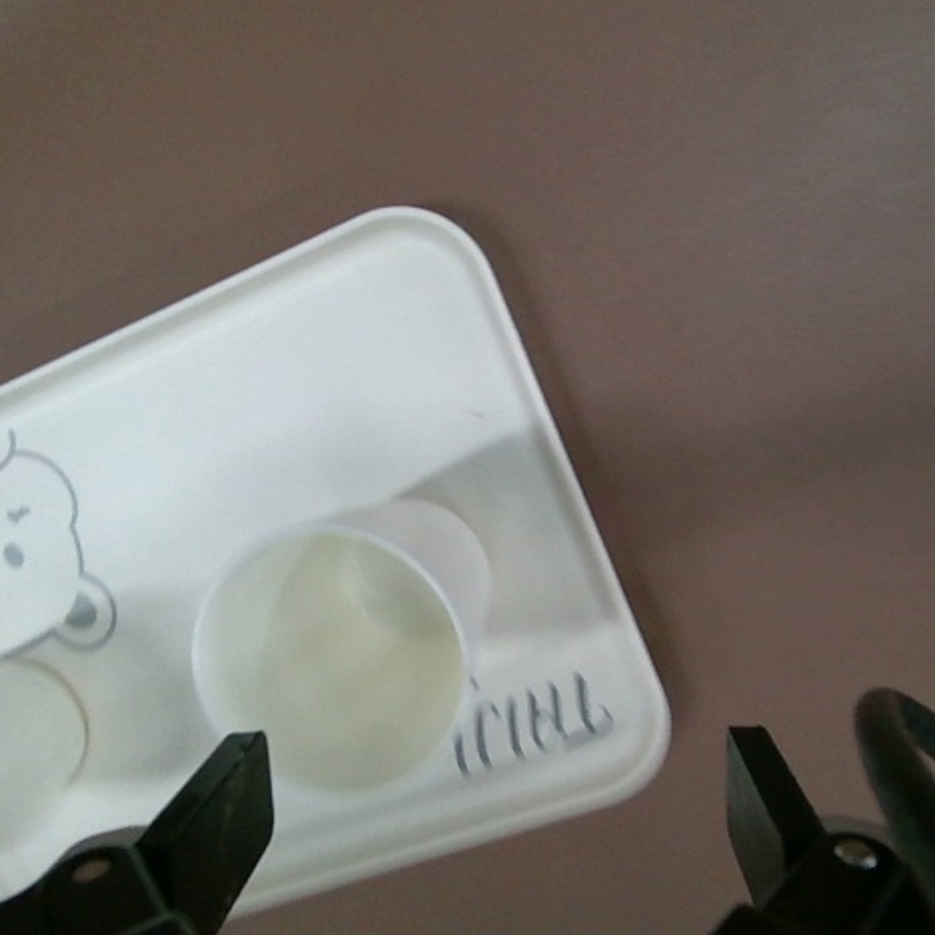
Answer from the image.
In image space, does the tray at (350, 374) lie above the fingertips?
yes
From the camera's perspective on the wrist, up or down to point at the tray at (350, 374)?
up
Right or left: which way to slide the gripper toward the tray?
left
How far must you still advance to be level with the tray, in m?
approx. 0.122 metres
